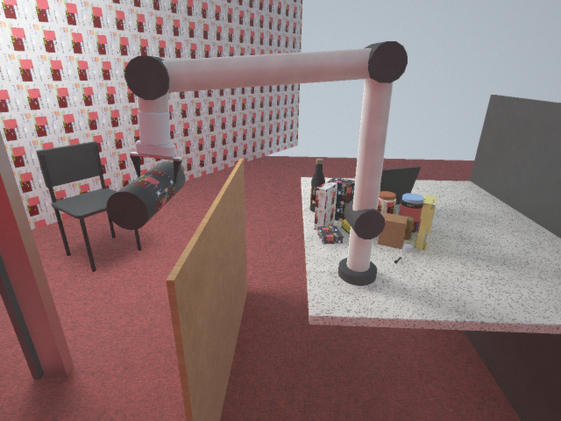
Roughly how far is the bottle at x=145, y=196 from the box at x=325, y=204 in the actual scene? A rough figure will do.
0.7m

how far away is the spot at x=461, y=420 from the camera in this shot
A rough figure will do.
1.4m

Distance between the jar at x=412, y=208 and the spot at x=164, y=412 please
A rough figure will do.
1.4m

